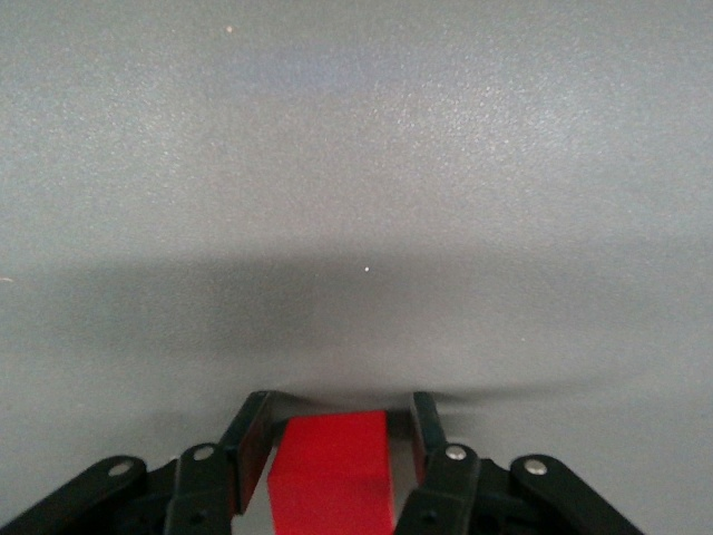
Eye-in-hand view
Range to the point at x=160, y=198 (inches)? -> Roughly 5.6 inches
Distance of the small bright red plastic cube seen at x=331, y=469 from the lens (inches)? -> Roughly 4.8 inches
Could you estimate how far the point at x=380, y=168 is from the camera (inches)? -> Roughly 5.5 inches
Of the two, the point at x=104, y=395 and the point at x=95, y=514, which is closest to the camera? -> The point at x=95, y=514
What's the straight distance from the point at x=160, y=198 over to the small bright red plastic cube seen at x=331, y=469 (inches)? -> Roughly 4.0 inches
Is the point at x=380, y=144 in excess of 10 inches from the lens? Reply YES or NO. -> NO
